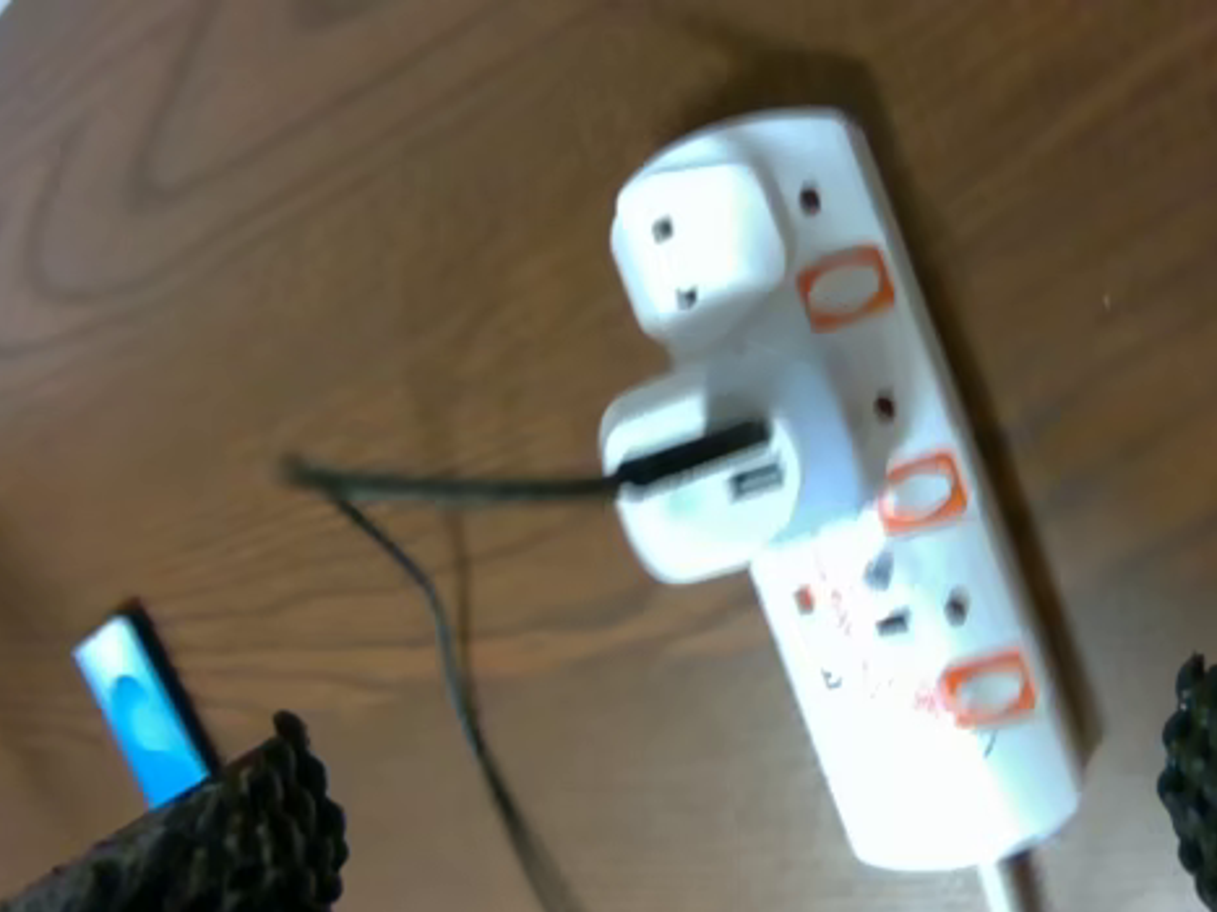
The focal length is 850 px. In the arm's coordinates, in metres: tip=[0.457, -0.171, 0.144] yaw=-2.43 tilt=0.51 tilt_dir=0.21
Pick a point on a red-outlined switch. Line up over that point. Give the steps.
Red-outlined switch: at (929, 491)
Spot straight below the gripper: (956, 512)
Gap right in the picture: about -0.007 m
Gap up in the picture: about 0.005 m
Picture right, in the arm's axes = (cos(yaw), sin(yaw)) = (cos(-2.43), sin(-2.43)) = (-0.757, -0.653)
Picture up, in the arm's axes = (-sin(yaw), cos(yaw)) = (0.653, -0.757)
Move = gap right * picture right + gap up * picture up = -0.007 * (-0.757, -0.653) + 0.005 * (0.653, -0.757) = (0.009, 0.001) m
Target = tip + move = (0.457, -0.171) + (0.009, 0.001) = (0.466, -0.170) m
Distance to move = sqrt(0.009^2 + 0.001^2) = 0.009 m
Lined up before moving (within 0.02 m)? 0.009 < 0.02, so yes
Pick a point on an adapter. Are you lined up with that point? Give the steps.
Adapter: at (704, 491)
Spot straight below the gripper: (956, 512)
Gap right in the picture: about -0.052 m
Gap up in the picture: about 0.008 m
Picture right, in the arm's axes = (cos(yaw), sin(yaw)) = (cos(-2.43), sin(-2.43)) = (-0.757, -0.653)
Picture up, in the arm's axes = (-sin(yaw), cos(yaw)) = (0.653, -0.757)
Move = gap right * picture right + gap up * picture up = -0.052 * (-0.757, -0.653) + 0.008 * (0.653, -0.757) = (0.045, 0.028) m
Target = tip + move = (0.457, -0.171) + (0.045, 0.028) = (0.502, -0.143) m
Distance to move = sqrt(0.045^2 + 0.028^2) = 0.053 m
Lined up (within 0.02 m)? 0.053 >= 0.02, so no
